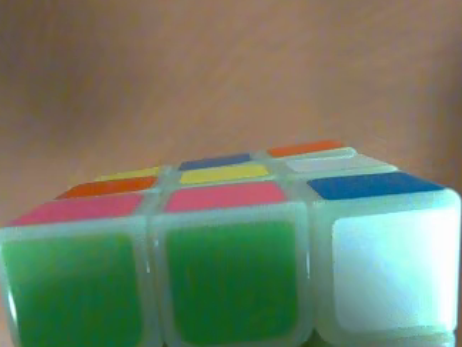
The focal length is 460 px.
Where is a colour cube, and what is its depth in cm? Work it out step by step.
Position in the image: (228, 284)
Edges: (9, 315), (455, 315)
Size in pixels = 455 − 9 = 446 px
Actual size ≈ 5.7 cm
Depth = focal length × actual size / size in pixels = 460 × 5.7 / 446 = 5.9 cm
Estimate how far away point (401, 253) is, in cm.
5.8
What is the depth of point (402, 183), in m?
0.06
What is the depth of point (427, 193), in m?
0.06
